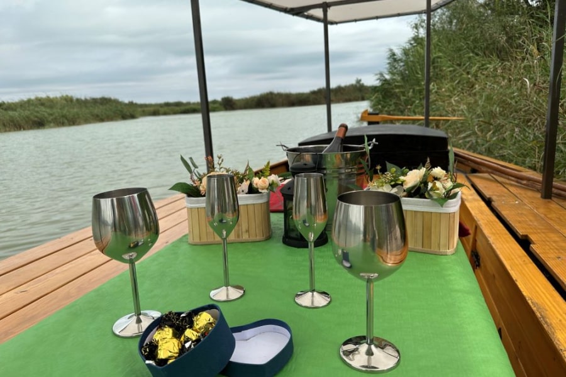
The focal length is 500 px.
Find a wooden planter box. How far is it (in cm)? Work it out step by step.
Pixel: (244, 226)
Endpoints: (188, 224), (270, 217)
Size in pixels = √((270 - 188)² + (224 - 217)²) = 82 px
Real size ≈ 19.5 cm
Distance = focal length × real size / size in pixels = 500 × 19.5 / 82 = 118.9 cm
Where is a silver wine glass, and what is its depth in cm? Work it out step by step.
Pixel: (369, 262)
Endpoints: (369, 191), (370, 372)
Size in pixels = √((370 - 369)² + (372 - 191)²) = 181 px
Real size ≈ 24.8 cm
Distance = focal length × real size / size in pixels = 500 × 24.8 / 181 = 68.5 cm
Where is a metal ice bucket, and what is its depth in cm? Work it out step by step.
Pixel: (333, 169)
Endpoints: (288, 147), (360, 188)
Size in pixels = √((360 - 288)² + (188 - 147)²) = 83 px
Real size ≈ 19.1 cm
Distance = focal length × real size / size in pixels = 500 × 19.1 / 83 = 115.1 cm
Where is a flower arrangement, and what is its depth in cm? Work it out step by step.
Pixel: (239, 177)
Endpoints: (173, 185), (278, 180)
Size in pixels = √((278 - 173)² + (185 - 180)²) = 105 px
Real size ≈ 25.4 cm
Distance = focal length × real size / size in pixels = 500 × 25.4 / 105 = 121.0 cm
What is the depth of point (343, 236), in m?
0.679
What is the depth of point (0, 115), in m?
1.557
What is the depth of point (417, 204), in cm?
109.4
